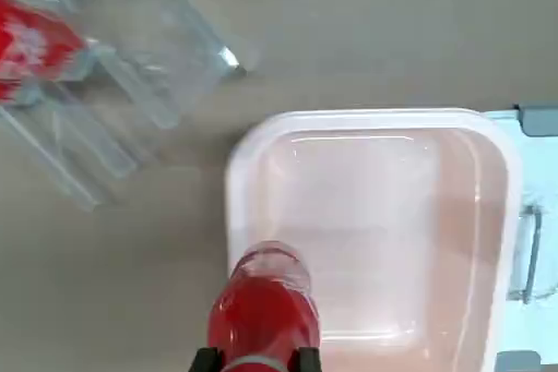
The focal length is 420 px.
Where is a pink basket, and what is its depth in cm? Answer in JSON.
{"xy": [365, 124], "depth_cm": 32.5}
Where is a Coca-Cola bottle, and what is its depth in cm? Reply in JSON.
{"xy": [259, 363], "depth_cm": 12.6}
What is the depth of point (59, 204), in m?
0.491
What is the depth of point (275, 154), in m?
0.470
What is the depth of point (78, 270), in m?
0.516
